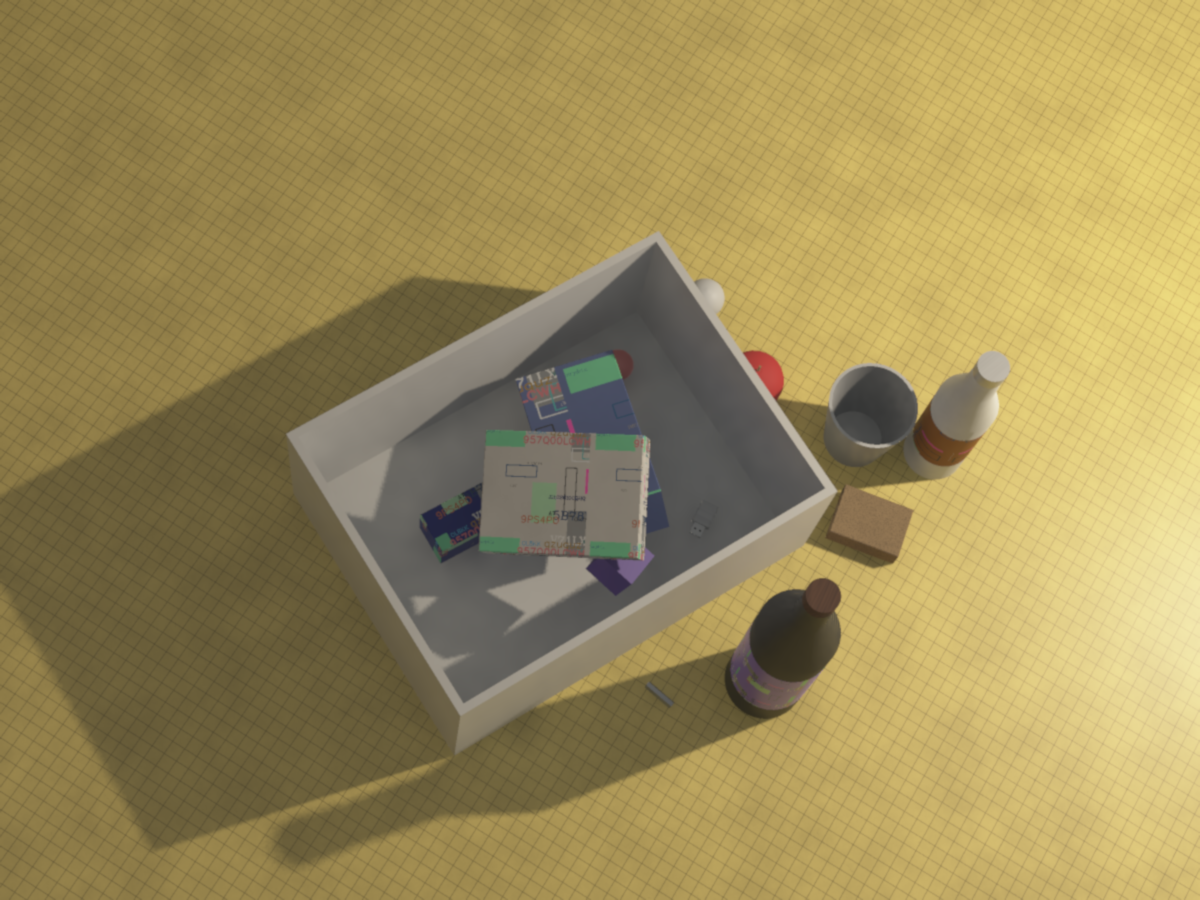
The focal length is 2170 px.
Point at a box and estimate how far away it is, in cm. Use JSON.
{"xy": [564, 494], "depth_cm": 193.1}
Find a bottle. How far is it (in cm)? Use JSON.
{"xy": [956, 418], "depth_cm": 202.6}
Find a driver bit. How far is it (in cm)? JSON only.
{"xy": [659, 694], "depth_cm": 205.7}
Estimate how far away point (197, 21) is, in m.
2.26
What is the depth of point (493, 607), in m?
2.08
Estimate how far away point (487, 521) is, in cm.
193.9
